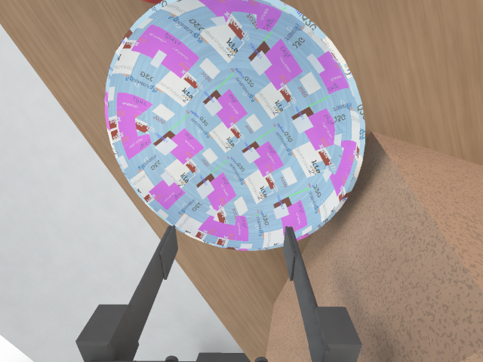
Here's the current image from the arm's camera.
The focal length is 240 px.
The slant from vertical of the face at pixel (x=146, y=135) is 39 degrees.
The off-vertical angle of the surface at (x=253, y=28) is 46 degrees.
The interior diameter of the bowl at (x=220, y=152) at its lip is 222 millimetres.
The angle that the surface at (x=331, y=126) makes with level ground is 41 degrees.
